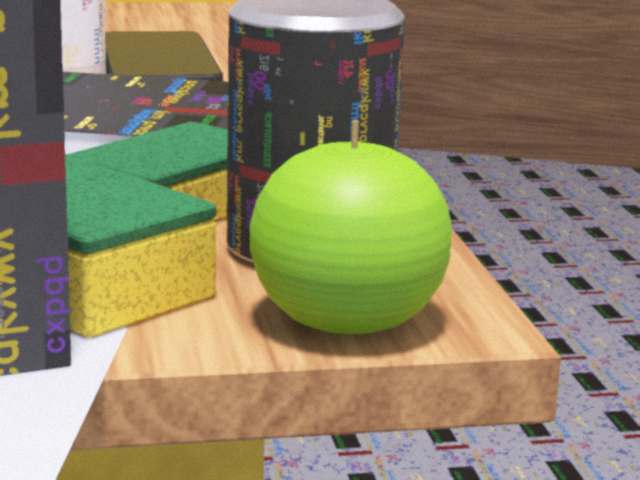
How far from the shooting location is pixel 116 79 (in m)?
0.85

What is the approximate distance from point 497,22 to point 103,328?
3.32 m

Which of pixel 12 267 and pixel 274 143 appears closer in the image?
pixel 12 267

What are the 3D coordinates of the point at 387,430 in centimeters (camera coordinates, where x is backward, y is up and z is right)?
(-53.4, -7.1, 2.5)

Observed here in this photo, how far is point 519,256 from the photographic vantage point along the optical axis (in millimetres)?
3106

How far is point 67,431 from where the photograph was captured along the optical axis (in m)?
0.46

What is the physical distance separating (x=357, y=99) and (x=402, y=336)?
0.10 metres

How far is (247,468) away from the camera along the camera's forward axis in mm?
1397

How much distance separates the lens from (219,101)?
0.80 m

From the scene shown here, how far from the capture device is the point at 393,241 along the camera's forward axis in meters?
0.51

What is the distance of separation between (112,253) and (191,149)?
15.1 cm

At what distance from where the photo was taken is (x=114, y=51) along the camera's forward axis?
39.02 inches

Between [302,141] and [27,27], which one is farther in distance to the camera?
[302,141]

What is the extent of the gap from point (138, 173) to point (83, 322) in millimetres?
118

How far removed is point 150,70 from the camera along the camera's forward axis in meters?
0.94

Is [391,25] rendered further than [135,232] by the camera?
Yes

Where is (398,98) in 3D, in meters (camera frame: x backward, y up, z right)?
(-0.603, 0.060, 0.033)
